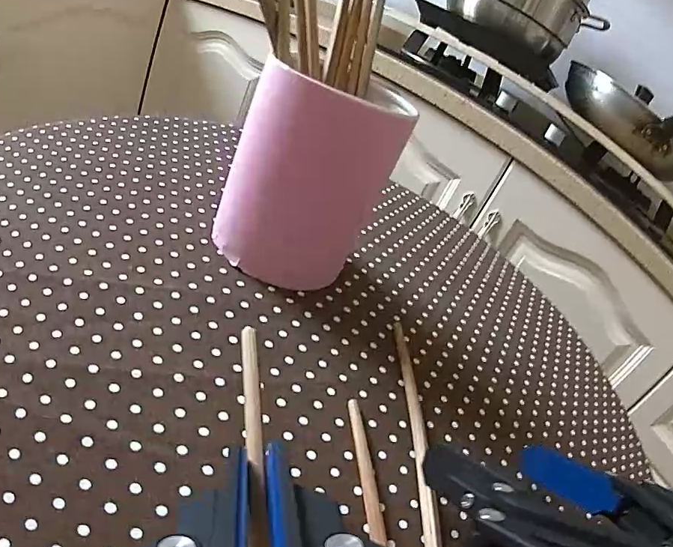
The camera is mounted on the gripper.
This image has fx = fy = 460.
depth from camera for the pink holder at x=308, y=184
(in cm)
21.7 centimetres, roughly.
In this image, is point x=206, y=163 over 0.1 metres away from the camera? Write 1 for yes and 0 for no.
1
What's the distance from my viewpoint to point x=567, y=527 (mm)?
Approximately 112 millimetres.
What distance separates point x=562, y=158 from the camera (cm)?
About 71.8 centimetres.
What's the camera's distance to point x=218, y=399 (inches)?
That's 7.0 inches.
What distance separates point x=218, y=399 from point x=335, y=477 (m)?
Approximately 0.058 metres.
